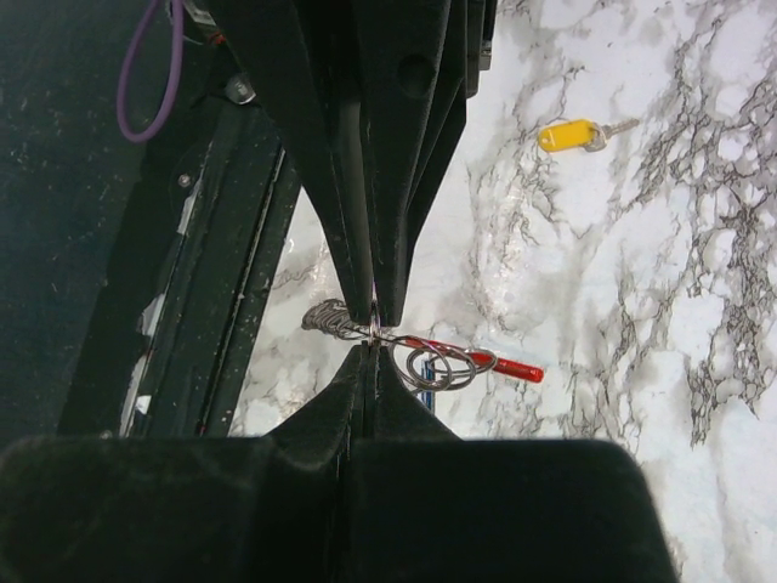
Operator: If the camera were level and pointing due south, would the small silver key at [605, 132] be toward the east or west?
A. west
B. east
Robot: A. west
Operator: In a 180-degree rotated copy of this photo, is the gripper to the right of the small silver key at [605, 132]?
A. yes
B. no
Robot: A. yes
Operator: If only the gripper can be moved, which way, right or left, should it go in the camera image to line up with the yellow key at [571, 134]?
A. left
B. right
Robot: B. right
